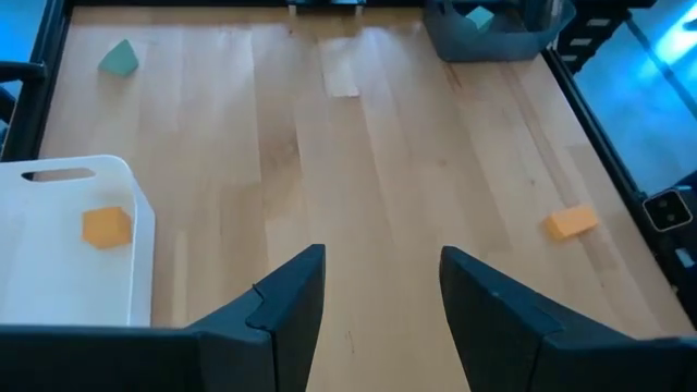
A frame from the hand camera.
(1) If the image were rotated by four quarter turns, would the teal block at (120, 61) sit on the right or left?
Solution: Left
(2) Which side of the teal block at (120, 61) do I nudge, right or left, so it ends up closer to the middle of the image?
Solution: Left
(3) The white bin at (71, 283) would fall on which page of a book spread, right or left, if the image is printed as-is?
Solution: Left
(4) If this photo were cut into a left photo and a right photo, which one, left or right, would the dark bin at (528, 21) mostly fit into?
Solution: Right
